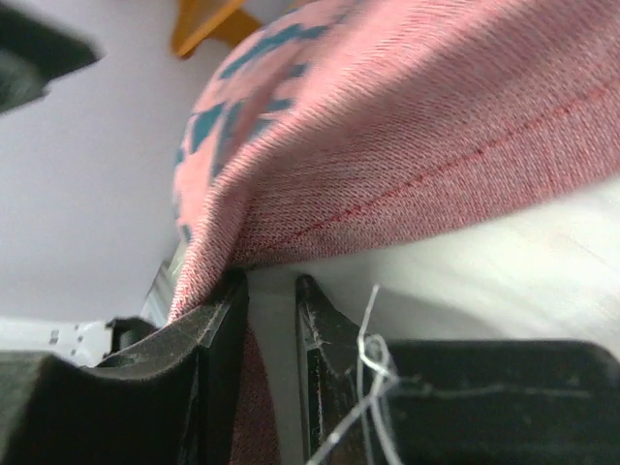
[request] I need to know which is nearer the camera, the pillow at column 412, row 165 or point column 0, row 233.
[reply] The pillow at column 412, row 165 is in front.
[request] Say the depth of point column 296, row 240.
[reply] Maybe 13.7 centimetres.
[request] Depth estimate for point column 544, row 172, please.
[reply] Somewhere near 12.2 centimetres.
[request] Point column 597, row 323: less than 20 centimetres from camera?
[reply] yep
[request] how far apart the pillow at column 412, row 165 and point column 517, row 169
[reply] They're about 2.9 centimetres apart.
